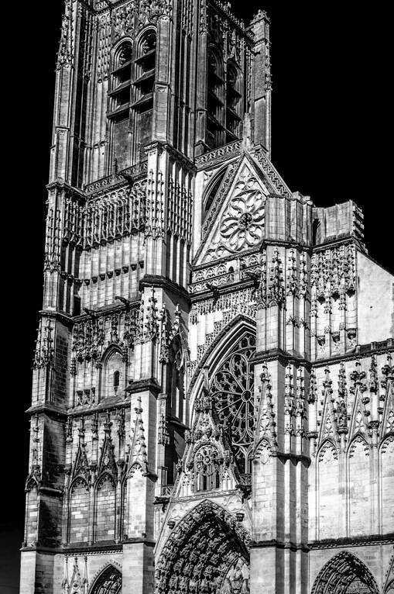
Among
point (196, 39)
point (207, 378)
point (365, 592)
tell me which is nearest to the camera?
point (365, 592)

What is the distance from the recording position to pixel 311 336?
34.8 metres

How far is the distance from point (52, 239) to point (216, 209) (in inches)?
299

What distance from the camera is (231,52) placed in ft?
164

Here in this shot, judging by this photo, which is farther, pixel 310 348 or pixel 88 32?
pixel 88 32

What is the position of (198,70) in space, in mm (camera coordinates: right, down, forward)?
(80, -10568, 45737)

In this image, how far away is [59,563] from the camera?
38.9m

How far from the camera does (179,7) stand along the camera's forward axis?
1804 inches

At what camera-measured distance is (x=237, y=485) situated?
1319 inches

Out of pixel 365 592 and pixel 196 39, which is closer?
pixel 365 592

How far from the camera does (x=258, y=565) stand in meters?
31.2

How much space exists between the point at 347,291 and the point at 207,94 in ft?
54.5

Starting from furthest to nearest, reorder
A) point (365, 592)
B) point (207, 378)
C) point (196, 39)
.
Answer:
1. point (196, 39)
2. point (207, 378)
3. point (365, 592)

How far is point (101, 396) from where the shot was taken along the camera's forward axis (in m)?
40.4

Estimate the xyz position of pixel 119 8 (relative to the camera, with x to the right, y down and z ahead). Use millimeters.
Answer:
(-3898, -14514, 49522)

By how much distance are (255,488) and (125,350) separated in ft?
33.6

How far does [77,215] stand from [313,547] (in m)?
19.4

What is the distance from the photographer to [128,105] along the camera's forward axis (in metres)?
46.5

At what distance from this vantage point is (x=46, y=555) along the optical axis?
38538 millimetres

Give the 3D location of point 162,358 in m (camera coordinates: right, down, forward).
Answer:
(-1.33, 2.36, 37.18)

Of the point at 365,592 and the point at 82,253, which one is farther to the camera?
the point at 82,253

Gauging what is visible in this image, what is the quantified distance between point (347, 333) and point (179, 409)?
7823mm

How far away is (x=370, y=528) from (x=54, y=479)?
1441 centimetres
